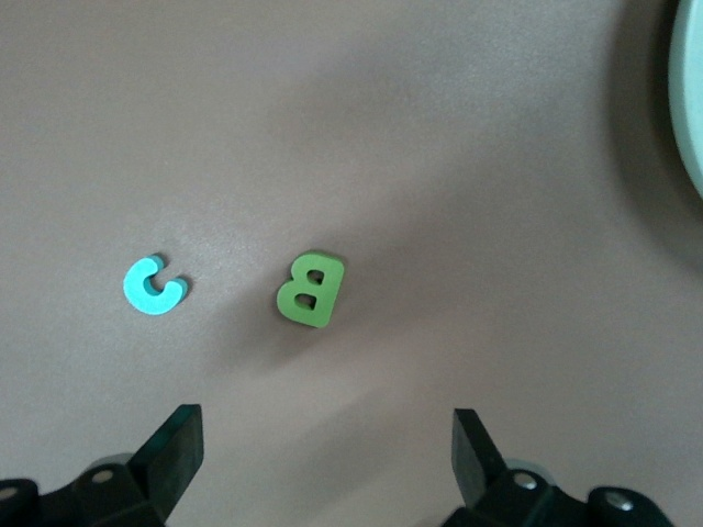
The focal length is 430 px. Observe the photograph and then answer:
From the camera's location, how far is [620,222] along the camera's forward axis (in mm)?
198

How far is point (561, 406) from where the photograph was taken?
0.697ft

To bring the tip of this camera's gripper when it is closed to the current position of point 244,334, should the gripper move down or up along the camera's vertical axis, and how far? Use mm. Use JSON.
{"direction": "up", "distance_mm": 32}

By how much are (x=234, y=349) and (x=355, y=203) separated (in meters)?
0.088

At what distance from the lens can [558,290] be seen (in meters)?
0.202

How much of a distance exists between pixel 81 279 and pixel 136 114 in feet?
0.251

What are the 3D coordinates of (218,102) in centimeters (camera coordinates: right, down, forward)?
(-5.8, -7.0, 17.9)

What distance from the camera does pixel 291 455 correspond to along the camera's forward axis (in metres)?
0.209

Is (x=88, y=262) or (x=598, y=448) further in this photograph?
(x=598, y=448)

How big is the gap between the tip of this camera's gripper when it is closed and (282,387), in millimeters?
46

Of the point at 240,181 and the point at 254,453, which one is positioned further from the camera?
the point at 254,453

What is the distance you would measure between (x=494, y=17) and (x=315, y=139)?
0.302 ft

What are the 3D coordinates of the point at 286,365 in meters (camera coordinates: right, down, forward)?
(-0.032, 0.046, 0.201)

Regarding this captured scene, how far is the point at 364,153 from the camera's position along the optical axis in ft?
0.610

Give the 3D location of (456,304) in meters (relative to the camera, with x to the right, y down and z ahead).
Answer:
(0.048, 0.017, 0.200)

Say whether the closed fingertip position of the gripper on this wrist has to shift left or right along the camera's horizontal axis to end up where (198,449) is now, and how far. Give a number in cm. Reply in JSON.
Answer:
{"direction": "left", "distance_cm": 4.4}

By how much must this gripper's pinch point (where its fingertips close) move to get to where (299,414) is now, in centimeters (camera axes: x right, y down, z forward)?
(-1.7, 0.9, 4.1)

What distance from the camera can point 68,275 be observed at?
18.8 cm

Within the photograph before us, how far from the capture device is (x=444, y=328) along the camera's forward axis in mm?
202

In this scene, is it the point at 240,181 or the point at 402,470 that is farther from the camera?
the point at 402,470

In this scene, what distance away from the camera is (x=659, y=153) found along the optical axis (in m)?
0.193

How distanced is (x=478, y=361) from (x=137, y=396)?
16.3cm

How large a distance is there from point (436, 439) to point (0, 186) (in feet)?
0.750

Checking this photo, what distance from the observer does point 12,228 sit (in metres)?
0.183

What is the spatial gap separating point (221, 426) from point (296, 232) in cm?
10.1
